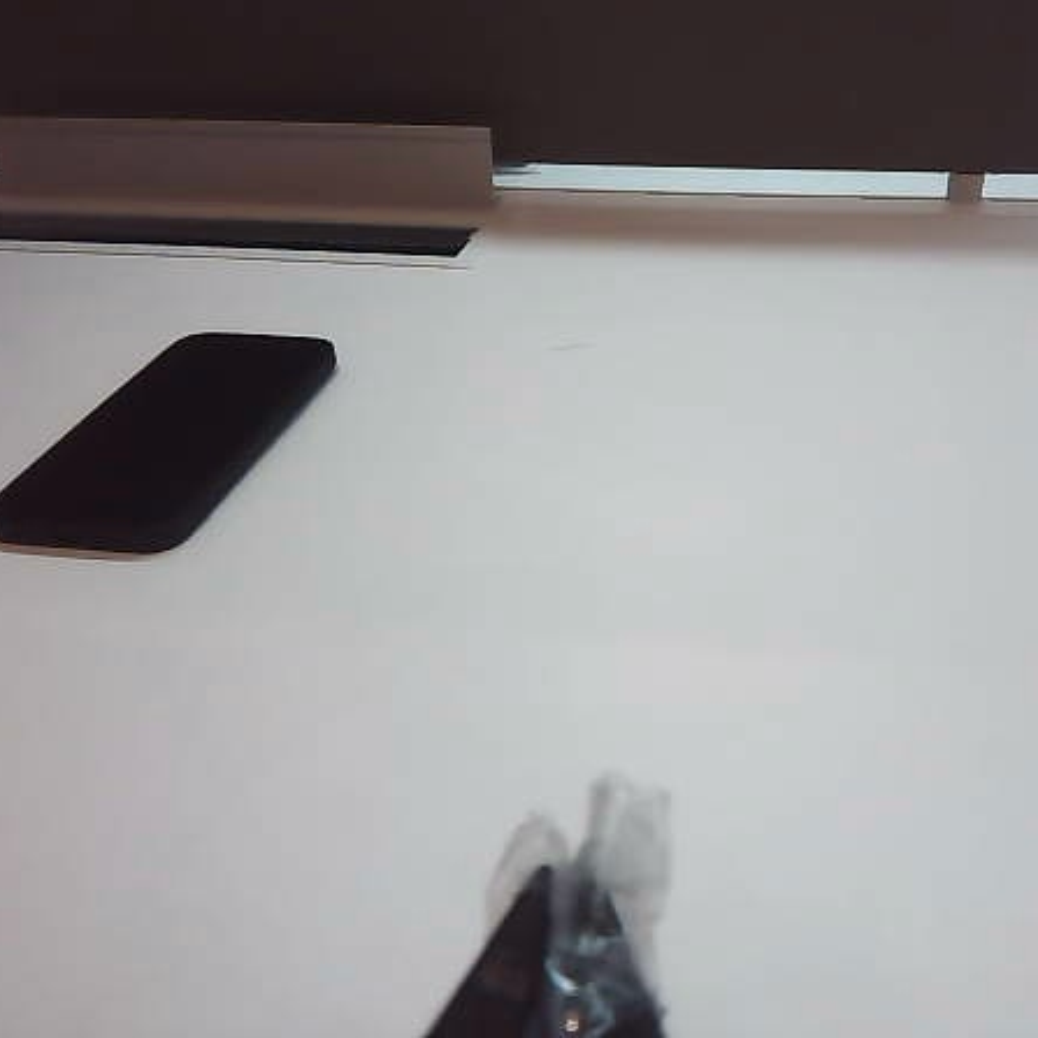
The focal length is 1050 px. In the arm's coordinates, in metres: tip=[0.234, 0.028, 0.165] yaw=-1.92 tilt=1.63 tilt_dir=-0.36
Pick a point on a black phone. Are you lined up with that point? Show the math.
Black phone: pixel (138, 474)
Where the gripper would land, going straight down: below the image
Error right in the image ≈ -0.205 m
Error up in the image ≈ 0.299 m
Image right, in the arm's axes = (cos(yaw), sin(yaw)) = (cos(-1.92), sin(-1.92)) = (-0.342, -0.940)
Image up, in the arm's axes = (-sin(yaw), cos(yaw)) = (0.940, -0.342)
Move = error right × image right + error up × image up = -0.205 × (-0.342, -0.940) + 0.299 × (0.940, -0.342) = (0.351, 0.090) m
Target = tip + move = (0.234, 0.028) + (0.351, 0.090) = (0.585, 0.118) m
Length of the move = √(0.351² + 0.090²) = 0.362 m
Lined up (within 0.02 m)? 0.362 ≥ 0.02, so no
